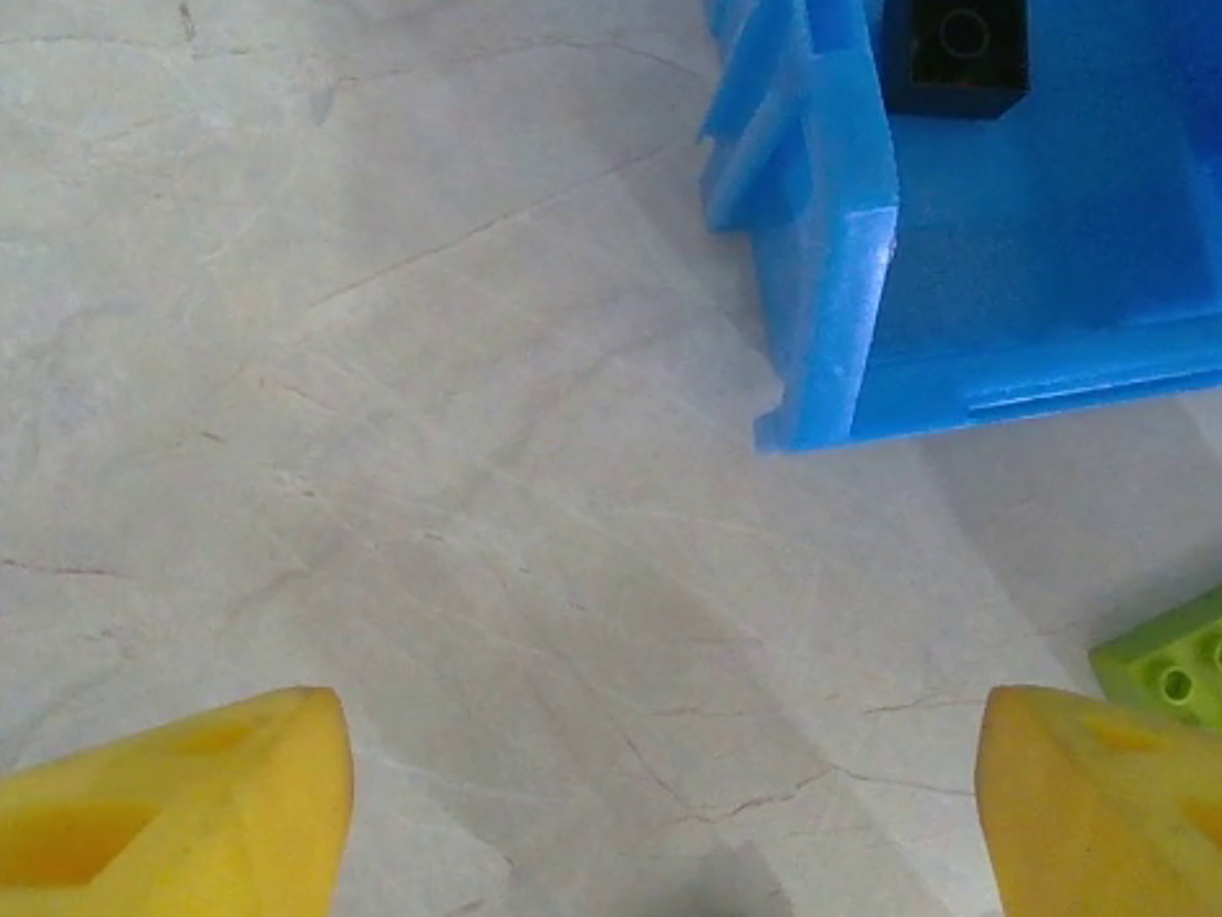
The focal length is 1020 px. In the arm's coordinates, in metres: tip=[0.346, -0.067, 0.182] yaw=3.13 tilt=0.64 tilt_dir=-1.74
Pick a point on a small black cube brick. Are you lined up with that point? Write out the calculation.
Small black cube brick: at (954, 27)
Where the gripper would land, going straight down: (581, 615)
Offset right in the image ≈ 0.092 m
Offset up in the image ≈ 0.146 m
Image right, in the arm's axes = (cos(yaw), sin(yaw)) = (cos(3.13), sin(3.13)) = (-1.000, 0.012)
Image up, in the arm's axes = (-sin(yaw), cos(yaw)) = (-0.012, -1.000)
Move = offset right · image right + offset up · image up = 0.092 · (-1.000, 0.012) + 0.146 · (-0.012, -1.000) = (-0.094, -0.145) m
Goal = tip + move = (0.346, -0.067) + (-0.094, -0.145) = (0.252, -0.212) m
Length of the move = √((-0.094)² + (-0.145)²) = 0.173 m
Lined up (within 0.02 m)? 0.173 ≥ 0.02, so no
